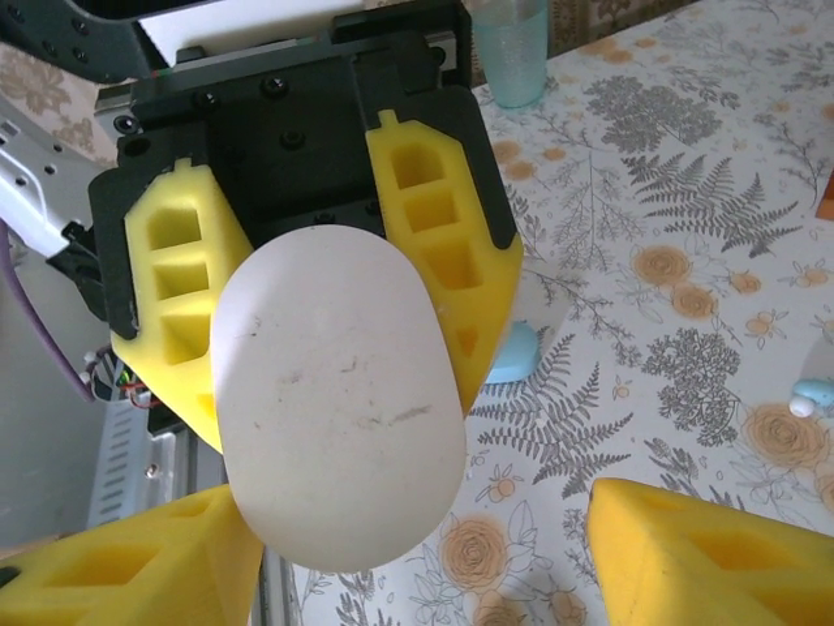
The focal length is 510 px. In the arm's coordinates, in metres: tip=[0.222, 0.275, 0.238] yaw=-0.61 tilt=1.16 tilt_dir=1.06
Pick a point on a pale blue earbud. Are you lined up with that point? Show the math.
Pale blue earbud: pixel (813, 395)
Where the gripper would land if lowered straight down: (427, 506)
Offset right in the picture ≈ 0.186 m
Offset up in the picture ≈ 0.118 m
Picture right, in the arm's axes = (cos(yaw), sin(yaw)) = (cos(-0.61), sin(-0.61)) = (0.820, -0.573)
Picture up, in the arm's axes = (-sin(yaw), cos(yaw)) = (0.573, 0.820)
Move = offset right × picture right + offset up × picture up = 0.186 × (0.820, -0.573) + 0.118 × (0.573, 0.820) = (0.220, -0.010) m
Goal = tip + move = (0.222, 0.275) + (0.220, -0.010) = (0.442, 0.265) m
Distance to move = √(0.220² + (-0.010)²) = 0.220 m
Lined up (within 0.02 m)? 0.220 ≥ 0.02, so no
